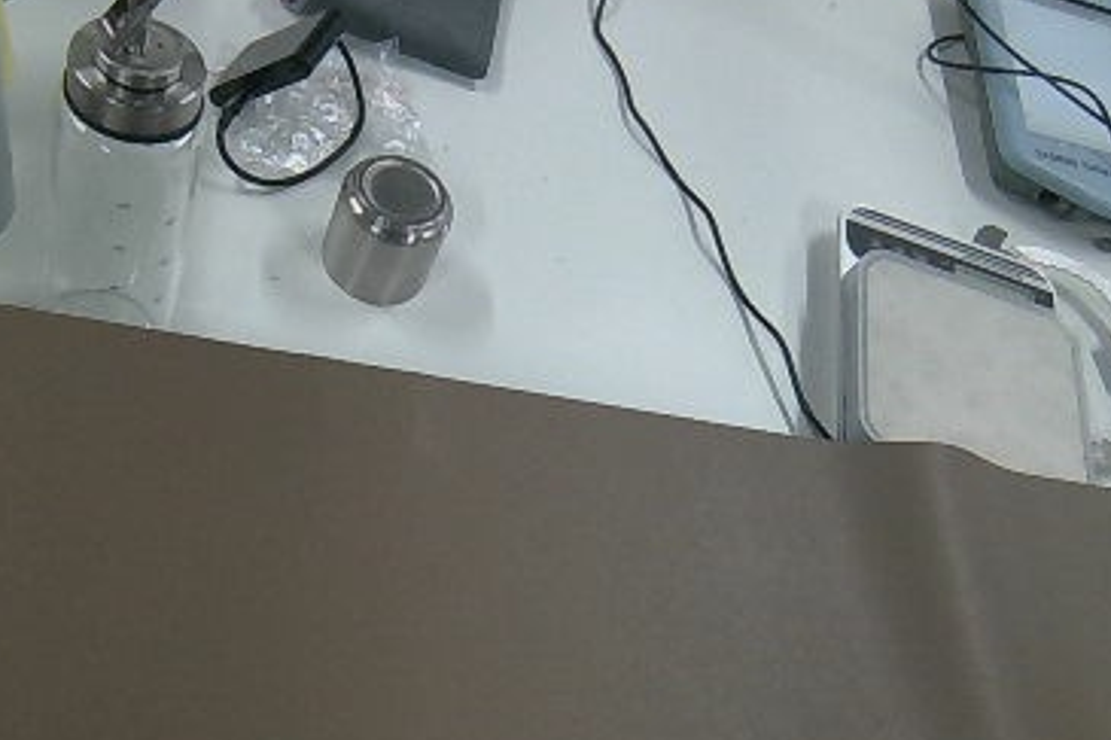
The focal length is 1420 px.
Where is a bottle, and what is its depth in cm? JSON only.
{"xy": [135, 71], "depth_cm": 50.8}
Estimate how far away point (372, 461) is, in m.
0.539
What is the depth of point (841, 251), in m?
0.805
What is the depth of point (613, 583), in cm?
54.5
